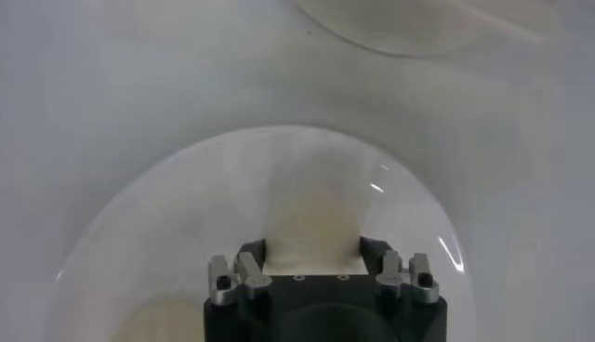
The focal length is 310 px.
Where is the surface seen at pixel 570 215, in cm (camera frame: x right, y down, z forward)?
(27.1, 3.8, 30.3)

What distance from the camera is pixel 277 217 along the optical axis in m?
0.242

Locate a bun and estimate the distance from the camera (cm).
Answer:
[311, 223], 24.3 cm

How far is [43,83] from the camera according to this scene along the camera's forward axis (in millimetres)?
205

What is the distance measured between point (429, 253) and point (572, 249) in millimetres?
178

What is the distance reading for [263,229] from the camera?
240 millimetres

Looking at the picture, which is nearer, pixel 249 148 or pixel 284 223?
pixel 249 148

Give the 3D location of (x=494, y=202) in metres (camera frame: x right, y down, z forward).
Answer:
(0.182, 0.024, 0.284)

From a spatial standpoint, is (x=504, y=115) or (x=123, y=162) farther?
(x=504, y=115)

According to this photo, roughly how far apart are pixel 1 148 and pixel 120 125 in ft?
0.239

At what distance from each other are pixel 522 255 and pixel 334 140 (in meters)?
0.225

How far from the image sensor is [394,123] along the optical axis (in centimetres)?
26.2

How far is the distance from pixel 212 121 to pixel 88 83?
8.7 cm

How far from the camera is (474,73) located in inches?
11.04

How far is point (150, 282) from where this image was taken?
21.4 centimetres

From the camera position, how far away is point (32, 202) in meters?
0.203

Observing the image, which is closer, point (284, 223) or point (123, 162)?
point (123, 162)

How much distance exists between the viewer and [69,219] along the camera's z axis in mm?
208
